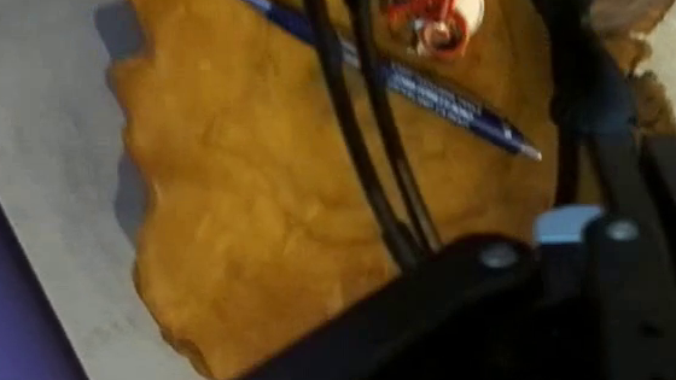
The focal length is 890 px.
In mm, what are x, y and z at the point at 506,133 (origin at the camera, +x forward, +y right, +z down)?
(376, 73, -24)

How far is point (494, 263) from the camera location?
0.388ft

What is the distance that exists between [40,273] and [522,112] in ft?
0.79

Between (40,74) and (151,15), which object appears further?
(40,74)

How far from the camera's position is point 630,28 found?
1.063 ft

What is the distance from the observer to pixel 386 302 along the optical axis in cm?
11.3

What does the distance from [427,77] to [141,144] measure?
122 millimetres

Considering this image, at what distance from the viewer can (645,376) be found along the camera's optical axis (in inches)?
3.51

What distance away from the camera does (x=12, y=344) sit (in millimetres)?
459

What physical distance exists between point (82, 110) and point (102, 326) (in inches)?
4.36

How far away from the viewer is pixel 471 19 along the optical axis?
1.178 ft

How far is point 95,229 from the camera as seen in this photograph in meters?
0.44

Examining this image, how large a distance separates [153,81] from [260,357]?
0.13 meters

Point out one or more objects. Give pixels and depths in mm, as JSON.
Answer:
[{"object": "pen", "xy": [440, 101], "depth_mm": 374}]

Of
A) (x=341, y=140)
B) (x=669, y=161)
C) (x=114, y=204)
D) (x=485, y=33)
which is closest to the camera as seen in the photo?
(x=669, y=161)

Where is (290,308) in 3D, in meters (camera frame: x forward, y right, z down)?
(0.410, -0.020, 0.052)

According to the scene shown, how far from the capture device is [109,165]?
1.393 feet

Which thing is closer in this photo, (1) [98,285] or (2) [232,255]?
(2) [232,255]
